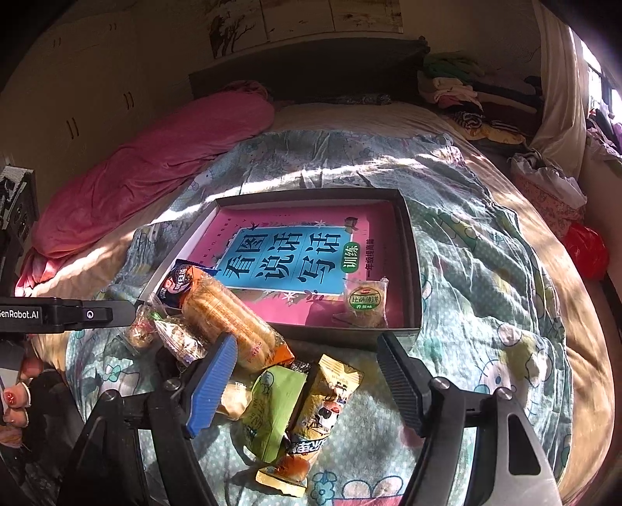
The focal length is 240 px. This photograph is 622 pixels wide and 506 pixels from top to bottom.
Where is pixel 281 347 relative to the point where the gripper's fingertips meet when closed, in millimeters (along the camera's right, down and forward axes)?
(-21, 21, 47)

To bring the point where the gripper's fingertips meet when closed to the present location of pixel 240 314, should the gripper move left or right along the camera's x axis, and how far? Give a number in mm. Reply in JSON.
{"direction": "left", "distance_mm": 53}

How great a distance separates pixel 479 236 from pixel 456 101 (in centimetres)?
141.1

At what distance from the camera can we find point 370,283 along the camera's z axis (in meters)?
0.20

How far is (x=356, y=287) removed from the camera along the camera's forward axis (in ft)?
0.67

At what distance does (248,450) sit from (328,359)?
0.10 m

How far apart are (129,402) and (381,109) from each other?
4.929ft

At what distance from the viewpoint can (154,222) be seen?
42.5 cm

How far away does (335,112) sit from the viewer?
3.484ft

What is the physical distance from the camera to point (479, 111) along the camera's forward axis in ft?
3.02

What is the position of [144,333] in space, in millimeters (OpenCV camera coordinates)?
(-168, 63, 197)

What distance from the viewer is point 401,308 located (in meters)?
0.20

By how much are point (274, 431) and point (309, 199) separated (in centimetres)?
30.5

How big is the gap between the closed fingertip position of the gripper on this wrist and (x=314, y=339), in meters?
0.06

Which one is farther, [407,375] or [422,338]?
[422,338]

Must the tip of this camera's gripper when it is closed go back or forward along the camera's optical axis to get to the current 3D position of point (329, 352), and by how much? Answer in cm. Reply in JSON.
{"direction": "forward", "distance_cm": 5.8}

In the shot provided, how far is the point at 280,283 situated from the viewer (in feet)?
0.83

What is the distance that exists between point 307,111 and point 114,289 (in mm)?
1399

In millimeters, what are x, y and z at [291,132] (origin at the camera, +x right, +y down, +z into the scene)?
(-47, -386, 581)

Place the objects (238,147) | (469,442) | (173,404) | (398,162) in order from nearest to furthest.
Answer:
(173,404) < (469,442) < (398,162) < (238,147)

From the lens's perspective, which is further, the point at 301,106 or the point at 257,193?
the point at 301,106

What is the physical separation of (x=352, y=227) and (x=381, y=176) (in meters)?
0.20

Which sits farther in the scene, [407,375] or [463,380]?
[463,380]

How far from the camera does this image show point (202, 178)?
528 mm

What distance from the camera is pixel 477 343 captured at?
17.4cm

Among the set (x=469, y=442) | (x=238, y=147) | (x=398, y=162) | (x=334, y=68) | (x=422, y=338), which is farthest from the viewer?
(x=334, y=68)

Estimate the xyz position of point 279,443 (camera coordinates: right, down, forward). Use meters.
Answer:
(-0.020, 0.119, 0.135)
